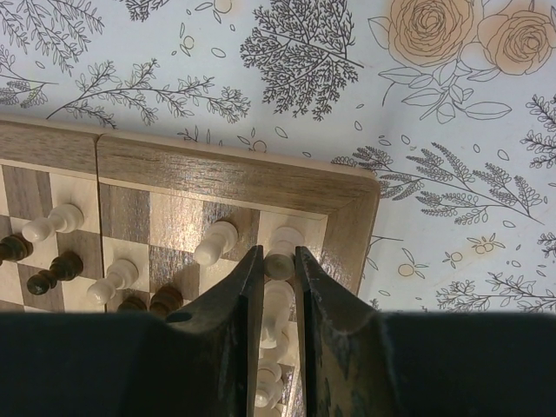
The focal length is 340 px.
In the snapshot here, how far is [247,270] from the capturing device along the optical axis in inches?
4.51

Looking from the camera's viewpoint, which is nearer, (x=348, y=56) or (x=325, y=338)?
(x=325, y=338)

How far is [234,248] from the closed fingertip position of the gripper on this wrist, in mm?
37

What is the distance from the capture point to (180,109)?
0.186m

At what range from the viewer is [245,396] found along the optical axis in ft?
0.348

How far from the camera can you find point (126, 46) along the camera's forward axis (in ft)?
0.592

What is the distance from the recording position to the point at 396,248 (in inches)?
7.51

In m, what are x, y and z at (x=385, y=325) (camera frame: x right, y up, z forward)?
(0.012, -0.013, 0.039)

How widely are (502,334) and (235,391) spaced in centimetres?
7.5

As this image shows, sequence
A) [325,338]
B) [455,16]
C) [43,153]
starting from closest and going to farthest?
[325,338]
[455,16]
[43,153]

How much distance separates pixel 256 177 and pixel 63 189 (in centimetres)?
10.9

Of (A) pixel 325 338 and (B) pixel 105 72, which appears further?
(B) pixel 105 72

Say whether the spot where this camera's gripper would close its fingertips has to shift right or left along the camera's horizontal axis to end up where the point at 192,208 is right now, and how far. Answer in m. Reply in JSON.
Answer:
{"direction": "left", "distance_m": 0.044}

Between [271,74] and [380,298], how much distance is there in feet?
0.460

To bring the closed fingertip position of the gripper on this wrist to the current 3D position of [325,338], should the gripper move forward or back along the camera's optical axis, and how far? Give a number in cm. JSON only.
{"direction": "back", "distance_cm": 7.6}

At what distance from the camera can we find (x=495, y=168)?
0.556 ft

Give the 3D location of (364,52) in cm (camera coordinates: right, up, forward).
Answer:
(4.0, 7.7, 16.3)

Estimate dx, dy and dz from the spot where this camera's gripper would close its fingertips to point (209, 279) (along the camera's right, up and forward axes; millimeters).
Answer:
(-38, -18, 38)

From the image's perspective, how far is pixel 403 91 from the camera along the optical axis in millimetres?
165

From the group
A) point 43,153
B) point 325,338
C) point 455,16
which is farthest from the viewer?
point 43,153

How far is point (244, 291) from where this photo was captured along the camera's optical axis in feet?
0.321

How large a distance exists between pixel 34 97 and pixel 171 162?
10.5 cm

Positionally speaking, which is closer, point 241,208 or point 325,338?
point 325,338

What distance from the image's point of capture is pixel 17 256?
192 millimetres

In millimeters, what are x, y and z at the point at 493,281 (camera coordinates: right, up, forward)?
(118, -38, 188)

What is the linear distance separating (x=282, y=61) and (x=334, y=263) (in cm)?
10.5

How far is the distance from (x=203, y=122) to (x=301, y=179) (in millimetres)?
67
